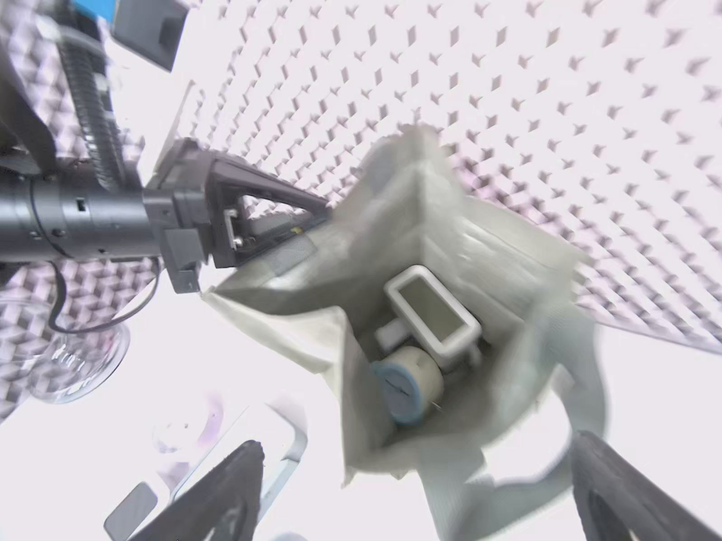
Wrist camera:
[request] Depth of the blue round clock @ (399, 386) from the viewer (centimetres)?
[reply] 36.1
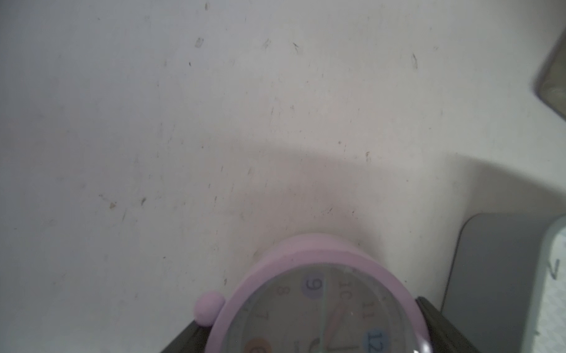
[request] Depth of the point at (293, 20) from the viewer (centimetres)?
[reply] 14.0
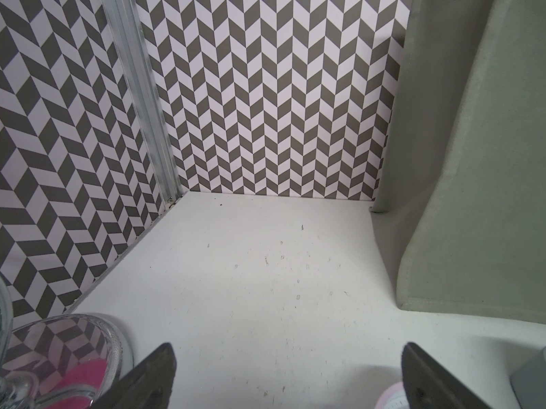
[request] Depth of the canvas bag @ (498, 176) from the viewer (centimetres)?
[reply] 18.4
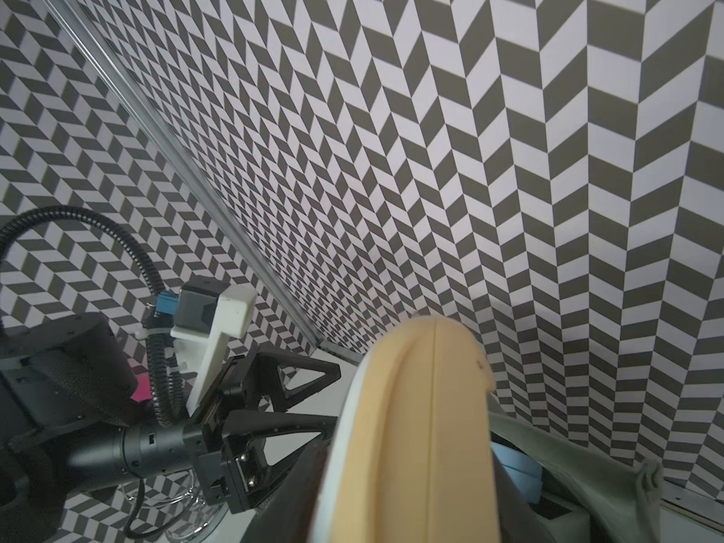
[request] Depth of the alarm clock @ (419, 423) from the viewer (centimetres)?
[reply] 6.9
